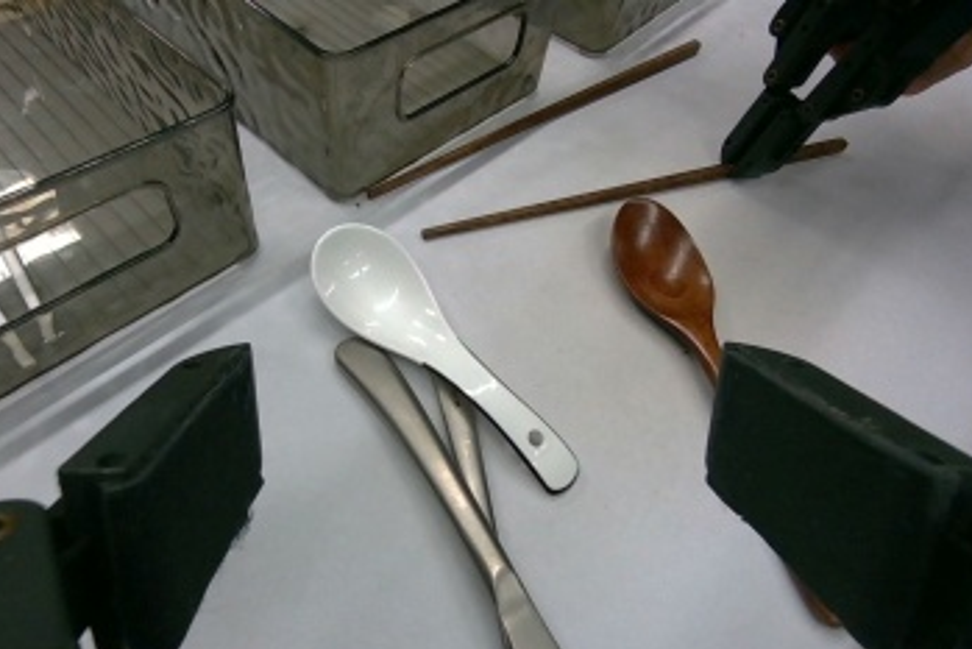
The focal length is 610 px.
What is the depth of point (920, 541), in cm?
6.3
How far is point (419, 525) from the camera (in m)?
0.207
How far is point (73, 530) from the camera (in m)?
0.064
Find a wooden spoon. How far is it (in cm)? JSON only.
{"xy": [661, 263], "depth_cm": 26.0}
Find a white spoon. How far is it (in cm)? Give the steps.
Position in the image: (369, 282)
Endpoints: (323, 236), (569, 482)
Apparent size = sqrt((569 - 323)^2 + (482 - 236)^2) = 348 px
Actual size ≈ 13.5 cm
Depth = focal length * actual size / apparent size = 610 * 13.5 / 348 = 23.7 cm
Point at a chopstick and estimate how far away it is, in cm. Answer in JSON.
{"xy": [669, 59], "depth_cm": 37.8}
